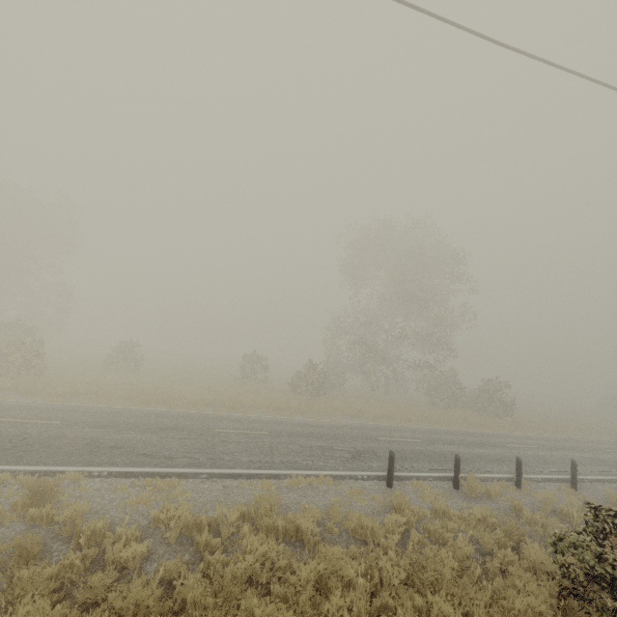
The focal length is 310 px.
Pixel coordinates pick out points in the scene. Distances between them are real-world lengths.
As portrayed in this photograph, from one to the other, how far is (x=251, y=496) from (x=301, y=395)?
54.4ft

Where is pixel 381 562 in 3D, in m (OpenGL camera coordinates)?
(1.29, -4.45, -5.41)

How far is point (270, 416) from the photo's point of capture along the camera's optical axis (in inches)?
650

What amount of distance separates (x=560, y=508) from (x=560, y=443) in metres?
12.2

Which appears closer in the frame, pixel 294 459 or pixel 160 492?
pixel 160 492

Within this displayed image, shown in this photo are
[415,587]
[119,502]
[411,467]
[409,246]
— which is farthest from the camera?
[409,246]

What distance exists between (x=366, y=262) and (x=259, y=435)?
948 inches

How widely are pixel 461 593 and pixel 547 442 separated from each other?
17915 millimetres

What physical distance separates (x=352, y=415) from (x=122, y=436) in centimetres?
1408

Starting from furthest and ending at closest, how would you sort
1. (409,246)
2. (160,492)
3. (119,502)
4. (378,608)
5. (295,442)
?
(409,246) → (295,442) → (160,492) → (119,502) → (378,608)

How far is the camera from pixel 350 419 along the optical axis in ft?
62.8

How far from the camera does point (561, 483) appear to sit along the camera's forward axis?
11.7 m

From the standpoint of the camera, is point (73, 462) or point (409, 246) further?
point (409, 246)

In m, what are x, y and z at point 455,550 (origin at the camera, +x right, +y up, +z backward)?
(2.87, -4.75, -6.04)

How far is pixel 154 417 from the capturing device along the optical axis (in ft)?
42.9

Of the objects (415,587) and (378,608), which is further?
(415,587)

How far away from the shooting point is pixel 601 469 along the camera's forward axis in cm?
1394

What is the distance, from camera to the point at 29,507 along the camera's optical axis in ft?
20.5

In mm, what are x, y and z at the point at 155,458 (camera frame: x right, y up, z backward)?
(-4461, -4392, -9047)

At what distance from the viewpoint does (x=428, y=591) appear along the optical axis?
469 cm

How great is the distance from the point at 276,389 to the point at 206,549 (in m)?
21.8

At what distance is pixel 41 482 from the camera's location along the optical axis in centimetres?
622
